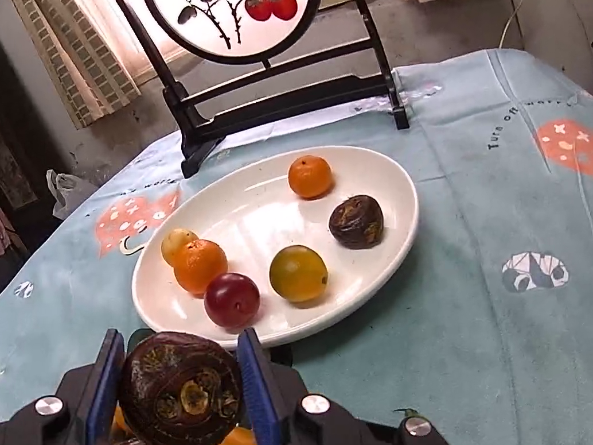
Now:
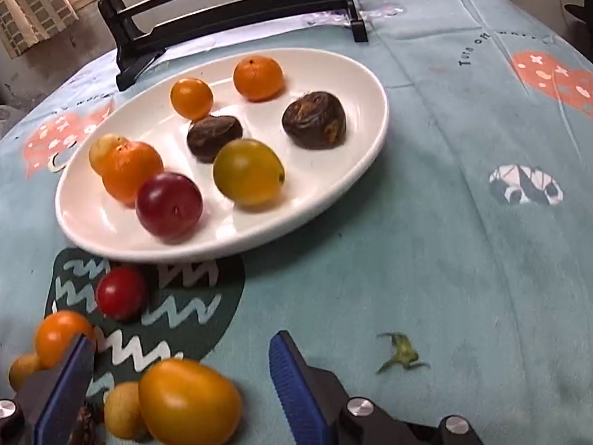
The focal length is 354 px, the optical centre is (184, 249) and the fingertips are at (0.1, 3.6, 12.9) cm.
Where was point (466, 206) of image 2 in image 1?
[481, 296]
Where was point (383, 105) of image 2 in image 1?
[414, 204]
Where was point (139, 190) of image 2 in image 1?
[207, 287]
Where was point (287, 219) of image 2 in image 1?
[330, 314]
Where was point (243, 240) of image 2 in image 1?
[293, 333]
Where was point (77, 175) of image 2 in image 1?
[150, 264]
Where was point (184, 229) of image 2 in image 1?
[245, 321]
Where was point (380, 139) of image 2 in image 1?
[411, 237]
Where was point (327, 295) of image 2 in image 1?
[357, 377]
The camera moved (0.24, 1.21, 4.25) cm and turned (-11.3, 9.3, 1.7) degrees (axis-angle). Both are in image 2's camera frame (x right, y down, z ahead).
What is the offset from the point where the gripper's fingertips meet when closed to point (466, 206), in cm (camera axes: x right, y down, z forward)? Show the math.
Match in image 1: (481, 296)
Lens distortion: too large to triangulate
Estimated depth ≈ 14.3 cm
Right of the camera ≈ 15.1 cm
Down from the camera ≈ -2.2 cm
Offset = (right, down, depth) - fingertips = (15.1, -2.2, 14.3) - (0.1, 3.6, 12.9) = (15.0, -5.8, 1.4) cm
Between the fingers? no
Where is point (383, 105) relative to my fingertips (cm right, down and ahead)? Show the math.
Match in image 1: (414, 204)
Lens distortion: too large to triangulate
Estimated depth ≈ 17.6 cm
Right of the camera ≈ 12.0 cm
Down from the camera ≈ -8.6 cm
Offset = (right, down, depth) - fingertips = (12.0, -8.6, 17.6) - (0.1, 3.6, 12.9) = (11.9, -12.2, 4.7) cm
Between the fingers? no
